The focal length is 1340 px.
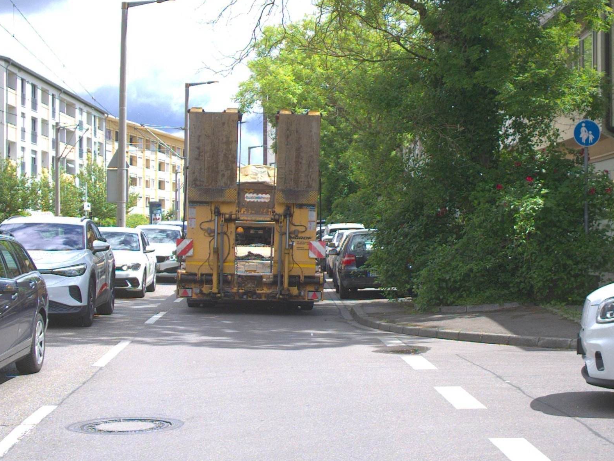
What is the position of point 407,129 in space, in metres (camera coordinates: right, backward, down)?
(1.69, -22.57, -1.69)

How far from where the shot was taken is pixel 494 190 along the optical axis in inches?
872

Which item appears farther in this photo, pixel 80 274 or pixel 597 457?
pixel 80 274

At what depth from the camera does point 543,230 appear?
2021cm

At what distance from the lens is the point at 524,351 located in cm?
1668

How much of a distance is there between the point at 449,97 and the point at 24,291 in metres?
12.0

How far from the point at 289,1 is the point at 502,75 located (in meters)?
5.83

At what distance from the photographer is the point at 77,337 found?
60.6ft

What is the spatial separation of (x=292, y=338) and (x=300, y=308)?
5.15 m

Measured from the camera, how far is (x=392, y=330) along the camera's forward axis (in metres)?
19.8

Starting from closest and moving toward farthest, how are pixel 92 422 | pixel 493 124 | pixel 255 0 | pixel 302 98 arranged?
pixel 92 422 < pixel 493 124 < pixel 255 0 < pixel 302 98

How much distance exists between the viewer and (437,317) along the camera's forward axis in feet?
70.2

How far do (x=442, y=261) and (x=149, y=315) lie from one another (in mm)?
5161

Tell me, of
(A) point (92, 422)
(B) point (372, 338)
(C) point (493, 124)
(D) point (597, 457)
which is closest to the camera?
(D) point (597, 457)

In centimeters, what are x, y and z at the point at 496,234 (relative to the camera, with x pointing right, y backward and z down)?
(306, -2158, 7)

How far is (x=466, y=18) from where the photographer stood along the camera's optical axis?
22374 millimetres

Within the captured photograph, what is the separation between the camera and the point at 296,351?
1676 cm

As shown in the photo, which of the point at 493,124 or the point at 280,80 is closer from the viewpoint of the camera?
the point at 493,124

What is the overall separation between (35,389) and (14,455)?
3.63 meters

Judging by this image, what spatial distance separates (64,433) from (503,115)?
1413 cm

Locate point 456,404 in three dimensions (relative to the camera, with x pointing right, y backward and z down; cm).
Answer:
(127, -1142, 147)

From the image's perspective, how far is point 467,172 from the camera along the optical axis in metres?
22.6

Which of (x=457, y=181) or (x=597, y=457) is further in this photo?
(x=457, y=181)
